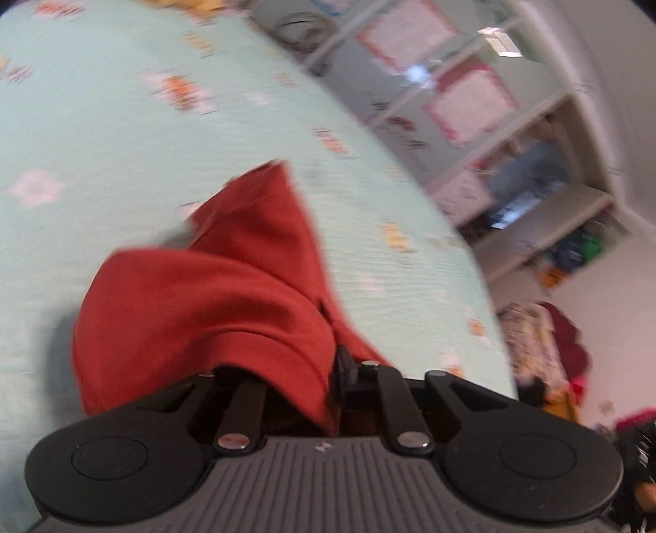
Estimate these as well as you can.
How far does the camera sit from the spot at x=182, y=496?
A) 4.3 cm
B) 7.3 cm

A

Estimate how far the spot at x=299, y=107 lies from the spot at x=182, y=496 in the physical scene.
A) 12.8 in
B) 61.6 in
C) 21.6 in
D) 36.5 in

D

